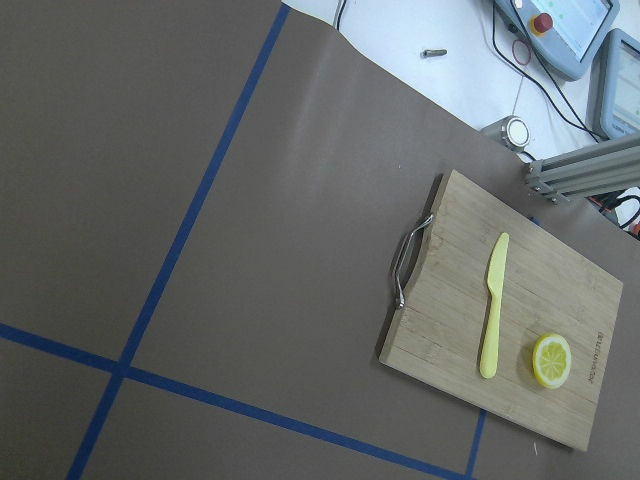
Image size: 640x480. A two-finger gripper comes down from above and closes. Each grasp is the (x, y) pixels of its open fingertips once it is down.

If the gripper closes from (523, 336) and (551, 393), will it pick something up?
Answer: Yes

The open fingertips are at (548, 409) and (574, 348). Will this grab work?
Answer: No

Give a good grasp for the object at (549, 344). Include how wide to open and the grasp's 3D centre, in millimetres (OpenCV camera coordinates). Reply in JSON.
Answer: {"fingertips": [[541, 395], [546, 325]], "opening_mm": 85, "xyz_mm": [277, 145, 575]}

